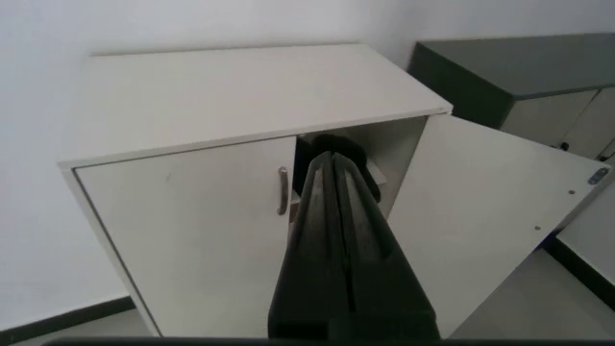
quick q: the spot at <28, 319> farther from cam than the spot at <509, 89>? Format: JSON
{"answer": true}
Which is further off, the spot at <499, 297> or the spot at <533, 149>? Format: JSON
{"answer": "spot at <499, 297>"}
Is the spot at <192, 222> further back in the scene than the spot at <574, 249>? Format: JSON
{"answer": false}
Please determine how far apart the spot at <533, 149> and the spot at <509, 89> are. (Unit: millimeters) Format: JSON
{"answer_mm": 167}
